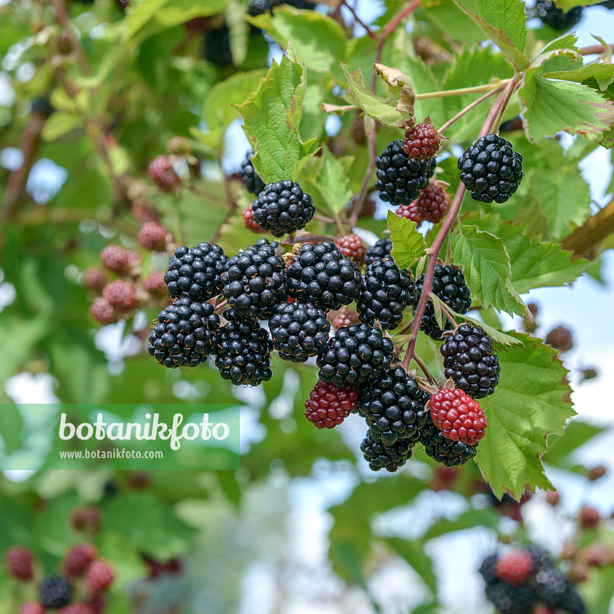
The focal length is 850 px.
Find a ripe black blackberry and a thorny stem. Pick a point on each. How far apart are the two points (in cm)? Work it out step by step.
Ripe black blackberry: pixel (255, 280), depth ≈ 22.6 cm
Thorny stem: pixel (450, 225), depth ≈ 23.3 cm
Difference across the image ≈ 5.5 cm
Depth difference = 23.3 − 22.6 = 0.7 cm
Total distance = √(difference across the image² + depth difference²) = √(5.5² + 0.7²) = 5.5 cm
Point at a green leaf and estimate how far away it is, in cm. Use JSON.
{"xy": [523, 417], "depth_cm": 26.1}
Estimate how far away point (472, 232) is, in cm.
23.9
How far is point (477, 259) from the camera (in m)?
0.240
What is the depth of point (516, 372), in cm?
26.4
